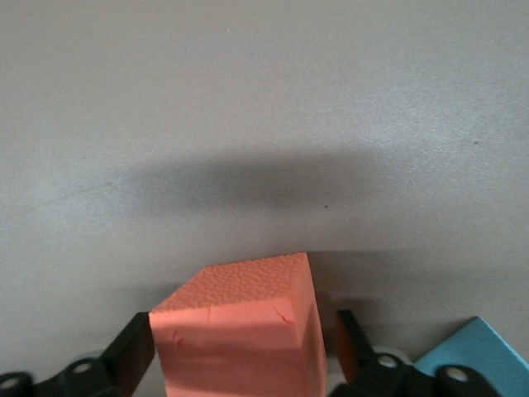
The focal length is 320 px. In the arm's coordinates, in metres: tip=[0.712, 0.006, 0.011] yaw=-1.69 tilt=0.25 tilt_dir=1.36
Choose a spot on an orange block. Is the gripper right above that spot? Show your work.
Orange block: pixel (237, 332)
Going straight down, the gripper lands at: (245, 316)
Gap right in the picture ≈ 0.011 m, after correcting for the viewing angle (in raw pixels, the point is left of the landing spot)
Gap up in the picture ≈ 0.015 m, after correcting for the viewing angle (in raw pixels, the point is below the landing spot)
Picture right, in the arm's axes = (cos(yaw), sin(yaw)) = (cos(-1.69), sin(-1.69)) = (-0.119, -0.993)
Picture up, in the arm's axes = (-sin(yaw), cos(yaw)) = (0.993, -0.119)
Move = gap right × picture right + gap up × picture up = 0.011 × (-0.119, -0.993) + 0.015 × (0.993, -0.119) = (0.014, -0.013) m
Target = tip + move = (0.712, 0.006) + (0.014, -0.013) = (0.726, -0.007) m
Distance to move = √(0.014² + (-0.013)²) = 0.019 m
Lined up (within 0.02 m)? 0.019 < 0.02, so yes
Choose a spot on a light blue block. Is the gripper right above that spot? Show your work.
Light blue block: pixel (476, 346)
Going straight down, the gripper lands at: (245, 316)
Gap right in the picture ≈ 0.106 m
Gap up in the picture ≈ -0.004 m
Picture right, in the arm's axes = (cos(yaw), sin(yaw)) = (cos(-1.69), sin(-1.69)) = (-0.119, -0.993)
Picture up, in the arm's axes = (-sin(yaw), cos(yaw)) = (0.993, -0.119)
Move = gap right × picture right + gap up × picture up = 0.106 × (-0.119, -0.993) + (-0.004) × (0.993, -0.119) = (-0.017, -0.105) m
Target = tip + move = (0.712, 0.006) + (-0.017, -0.105) = (0.695, -0.099) m
Distance to move = √((-0.017)² + (-0.105)²) = 0.106 m
Lined up (within 0.02 m)? 0.106 ≥ 0.02, so no
